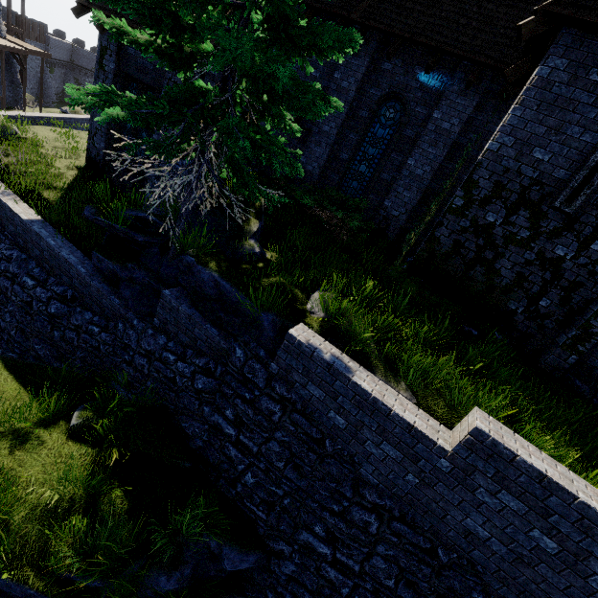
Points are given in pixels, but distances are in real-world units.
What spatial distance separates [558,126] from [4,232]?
15210 mm

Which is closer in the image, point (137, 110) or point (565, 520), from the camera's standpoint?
point (565, 520)

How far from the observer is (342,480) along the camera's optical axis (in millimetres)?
5366

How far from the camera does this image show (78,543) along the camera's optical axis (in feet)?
15.5

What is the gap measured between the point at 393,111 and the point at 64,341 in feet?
40.9

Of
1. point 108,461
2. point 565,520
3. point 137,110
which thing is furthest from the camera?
point 108,461

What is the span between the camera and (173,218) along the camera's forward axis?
342 inches

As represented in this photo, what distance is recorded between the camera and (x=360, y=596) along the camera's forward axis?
211 inches

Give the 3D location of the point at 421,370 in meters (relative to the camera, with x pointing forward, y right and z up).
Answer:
(5.63, 2.23, -1.31)

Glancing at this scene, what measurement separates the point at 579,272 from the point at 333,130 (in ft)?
28.8

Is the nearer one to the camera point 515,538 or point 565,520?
point 565,520

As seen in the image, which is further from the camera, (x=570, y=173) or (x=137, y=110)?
(x=570, y=173)

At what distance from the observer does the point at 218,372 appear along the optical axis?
6136 millimetres

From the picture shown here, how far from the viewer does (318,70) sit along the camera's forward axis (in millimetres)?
11386

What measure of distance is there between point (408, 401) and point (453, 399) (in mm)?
994

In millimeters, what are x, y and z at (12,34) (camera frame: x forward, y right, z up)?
(34555, -32559, 30013)

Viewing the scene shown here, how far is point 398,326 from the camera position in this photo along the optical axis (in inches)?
252

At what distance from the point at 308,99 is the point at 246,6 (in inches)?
86.5

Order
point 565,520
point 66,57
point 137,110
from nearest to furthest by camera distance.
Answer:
point 565,520
point 137,110
point 66,57

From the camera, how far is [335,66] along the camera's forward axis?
11.1 meters

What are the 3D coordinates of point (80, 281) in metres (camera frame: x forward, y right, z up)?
(8.19, -5.90, 0.47)

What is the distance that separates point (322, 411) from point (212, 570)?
13.0ft

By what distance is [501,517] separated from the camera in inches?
169
